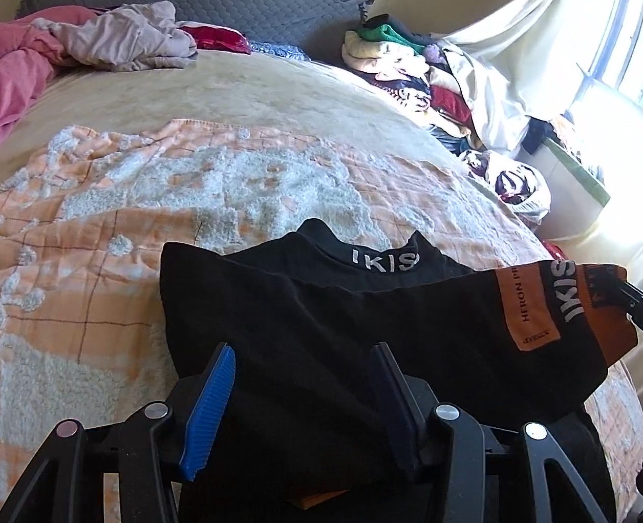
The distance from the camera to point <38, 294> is 15.8 centimetres.
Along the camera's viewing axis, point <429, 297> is 23.2 centimetres out.
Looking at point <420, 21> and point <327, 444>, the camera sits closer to point <327, 444>.
